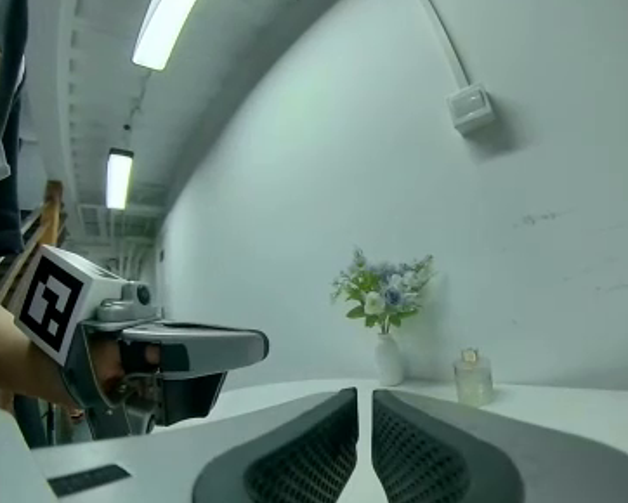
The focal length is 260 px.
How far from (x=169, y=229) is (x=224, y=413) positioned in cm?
289.9

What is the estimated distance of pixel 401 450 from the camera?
0.247ft

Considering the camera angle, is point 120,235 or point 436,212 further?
point 120,235

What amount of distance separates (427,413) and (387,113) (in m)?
0.792

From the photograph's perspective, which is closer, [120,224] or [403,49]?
[403,49]

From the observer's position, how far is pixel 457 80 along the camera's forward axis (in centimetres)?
51.8

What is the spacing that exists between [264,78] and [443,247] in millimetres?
1404

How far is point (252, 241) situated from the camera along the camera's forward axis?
1.298 m

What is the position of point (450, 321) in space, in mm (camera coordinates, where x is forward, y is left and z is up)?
(533, -307, -163)

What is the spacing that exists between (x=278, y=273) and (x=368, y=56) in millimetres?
892

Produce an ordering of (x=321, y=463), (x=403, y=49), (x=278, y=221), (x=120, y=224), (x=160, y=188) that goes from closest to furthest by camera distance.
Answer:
1. (x=321, y=463)
2. (x=403, y=49)
3. (x=278, y=221)
4. (x=160, y=188)
5. (x=120, y=224)

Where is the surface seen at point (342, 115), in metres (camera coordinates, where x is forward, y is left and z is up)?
(0.845, -0.088, 0.473)

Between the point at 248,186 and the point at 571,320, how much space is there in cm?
139.6

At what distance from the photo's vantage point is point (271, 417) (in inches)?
3.33

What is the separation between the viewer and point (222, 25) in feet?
4.630

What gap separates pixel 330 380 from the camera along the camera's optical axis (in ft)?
2.538

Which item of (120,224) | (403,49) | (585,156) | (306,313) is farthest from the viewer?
(120,224)

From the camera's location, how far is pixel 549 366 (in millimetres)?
359

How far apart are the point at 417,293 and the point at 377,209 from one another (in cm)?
27.4

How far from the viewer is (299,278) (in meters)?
0.986

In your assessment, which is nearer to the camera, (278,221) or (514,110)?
(514,110)

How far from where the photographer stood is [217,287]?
1.652 metres

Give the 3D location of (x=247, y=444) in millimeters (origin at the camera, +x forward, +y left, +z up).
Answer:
(66, 21, -55)
